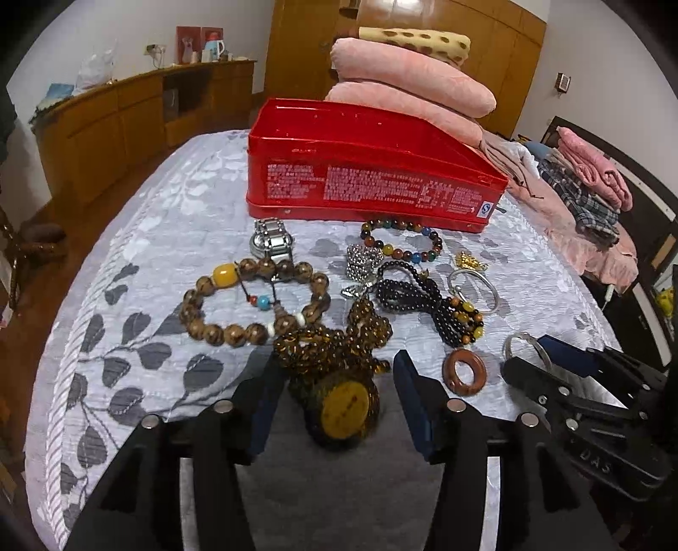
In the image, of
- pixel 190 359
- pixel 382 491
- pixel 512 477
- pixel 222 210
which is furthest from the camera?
pixel 222 210

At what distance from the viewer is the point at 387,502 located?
3.34 inches

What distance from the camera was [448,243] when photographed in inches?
8.78

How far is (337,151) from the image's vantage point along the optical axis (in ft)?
0.544

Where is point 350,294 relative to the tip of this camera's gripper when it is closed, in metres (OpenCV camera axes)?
(0.007, -0.031, 0.029)

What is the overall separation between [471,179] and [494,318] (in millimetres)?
123

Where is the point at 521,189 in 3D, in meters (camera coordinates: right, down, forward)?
(0.639, -0.347, 0.702)

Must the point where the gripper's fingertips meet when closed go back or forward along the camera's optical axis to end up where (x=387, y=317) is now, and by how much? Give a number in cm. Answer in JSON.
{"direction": "forward", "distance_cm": 2.5}

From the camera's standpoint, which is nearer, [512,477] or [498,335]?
[512,477]

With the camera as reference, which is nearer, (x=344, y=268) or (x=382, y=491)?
(x=382, y=491)

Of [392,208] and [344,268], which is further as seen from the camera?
[392,208]

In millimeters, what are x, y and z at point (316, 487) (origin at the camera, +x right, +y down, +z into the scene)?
(-10, 84, 87)

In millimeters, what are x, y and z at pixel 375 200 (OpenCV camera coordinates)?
(30, -72, 204)

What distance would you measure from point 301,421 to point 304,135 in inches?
14.86

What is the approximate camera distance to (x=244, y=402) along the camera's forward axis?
7.2cm

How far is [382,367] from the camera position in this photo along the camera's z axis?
127mm

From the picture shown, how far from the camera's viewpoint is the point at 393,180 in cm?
19.1

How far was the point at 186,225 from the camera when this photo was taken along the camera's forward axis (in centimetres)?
18.1

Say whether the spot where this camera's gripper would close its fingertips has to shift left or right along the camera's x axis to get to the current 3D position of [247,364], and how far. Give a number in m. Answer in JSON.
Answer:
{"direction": "left", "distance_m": 0.045}

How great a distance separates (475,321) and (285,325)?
11.0cm

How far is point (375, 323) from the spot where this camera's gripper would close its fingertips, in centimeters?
2.7

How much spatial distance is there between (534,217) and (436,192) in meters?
0.864

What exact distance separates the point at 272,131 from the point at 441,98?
77.8cm

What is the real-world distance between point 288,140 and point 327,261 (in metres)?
0.089

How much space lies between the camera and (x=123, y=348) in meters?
0.106

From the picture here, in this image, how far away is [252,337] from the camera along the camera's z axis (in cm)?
12.4

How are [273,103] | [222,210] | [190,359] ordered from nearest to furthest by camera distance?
[190,359] < [222,210] < [273,103]
